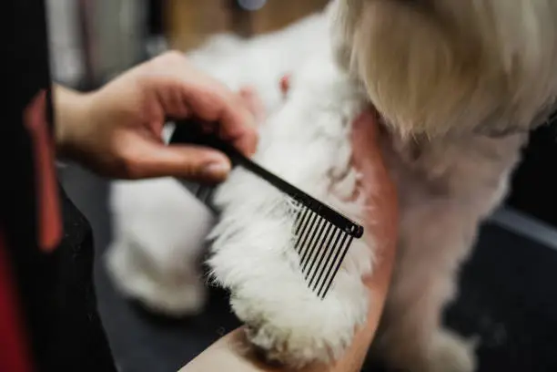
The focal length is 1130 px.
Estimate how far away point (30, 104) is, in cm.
55.2
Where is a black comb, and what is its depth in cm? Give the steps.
Location: (307, 219)
Endpoints: (177, 122), (343, 259)
Apparent size = √((343 − 177)² + (259 − 122)²) = 215 px
Physical size ≈ 14.0 cm
Depth = focal length × physical size ÷ apparent size = 1130 × 14.0 ÷ 215 = 73.6 cm
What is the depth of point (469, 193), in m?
0.912
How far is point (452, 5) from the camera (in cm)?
68.6
